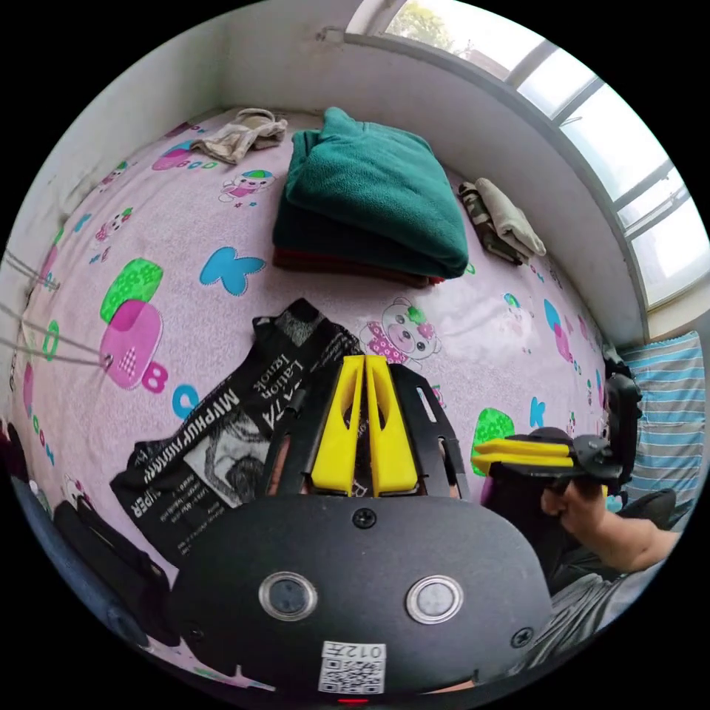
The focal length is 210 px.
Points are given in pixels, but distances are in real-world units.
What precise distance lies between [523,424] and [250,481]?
0.537 m

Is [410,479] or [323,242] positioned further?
[323,242]

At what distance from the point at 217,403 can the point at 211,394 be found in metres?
0.015

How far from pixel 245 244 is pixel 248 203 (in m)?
0.123

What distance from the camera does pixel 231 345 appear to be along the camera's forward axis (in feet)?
0.817

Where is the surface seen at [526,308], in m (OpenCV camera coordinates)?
(0.502, -0.158, 0.487)

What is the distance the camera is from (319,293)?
30.3cm

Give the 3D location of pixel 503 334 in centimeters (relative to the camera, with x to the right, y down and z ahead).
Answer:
(33.8, -6.4, 41.3)

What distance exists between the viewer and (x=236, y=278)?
271 mm

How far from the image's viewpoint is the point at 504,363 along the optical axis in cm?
39.2

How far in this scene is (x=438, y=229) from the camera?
0.235 m

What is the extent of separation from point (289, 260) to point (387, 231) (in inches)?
5.75

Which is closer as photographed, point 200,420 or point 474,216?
point 200,420

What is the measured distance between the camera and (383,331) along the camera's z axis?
31.8 centimetres

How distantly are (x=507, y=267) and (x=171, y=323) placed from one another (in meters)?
0.820

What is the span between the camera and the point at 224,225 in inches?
11.12

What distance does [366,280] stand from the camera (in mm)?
332

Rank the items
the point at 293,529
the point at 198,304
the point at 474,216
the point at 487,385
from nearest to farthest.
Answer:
1. the point at 293,529
2. the point at 198,304
3. the point at 487,385
4. the point at 474,216

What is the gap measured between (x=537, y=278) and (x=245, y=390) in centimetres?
96.6

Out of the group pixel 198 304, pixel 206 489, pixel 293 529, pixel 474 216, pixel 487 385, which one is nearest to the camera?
pixel 293 529

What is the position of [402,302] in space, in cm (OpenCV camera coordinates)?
(7.7, -10.1, 34.2)

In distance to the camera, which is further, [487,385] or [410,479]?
[487,385]

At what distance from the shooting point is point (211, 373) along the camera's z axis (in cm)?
23.4
